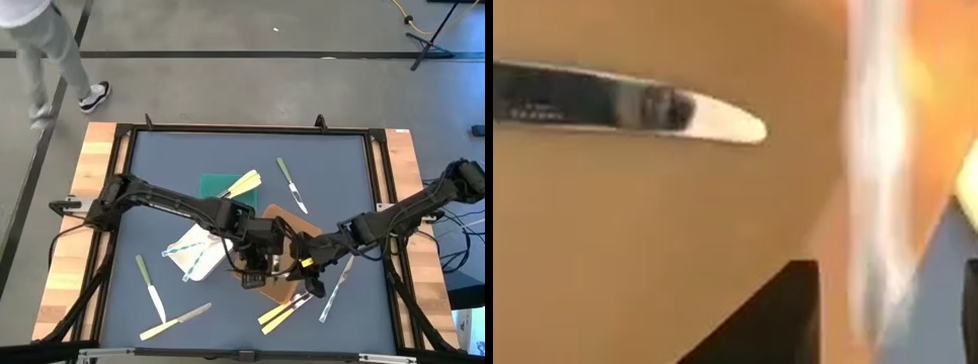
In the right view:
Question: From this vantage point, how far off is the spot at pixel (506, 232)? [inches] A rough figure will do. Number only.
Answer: 9

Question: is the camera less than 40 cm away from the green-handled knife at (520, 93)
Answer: Yes

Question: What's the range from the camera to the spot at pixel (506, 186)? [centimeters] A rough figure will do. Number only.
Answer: 24

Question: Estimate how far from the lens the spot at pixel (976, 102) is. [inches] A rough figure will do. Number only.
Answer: 9

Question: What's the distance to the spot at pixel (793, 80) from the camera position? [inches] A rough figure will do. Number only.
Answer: 10

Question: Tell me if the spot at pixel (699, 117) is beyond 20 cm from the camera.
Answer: Yes

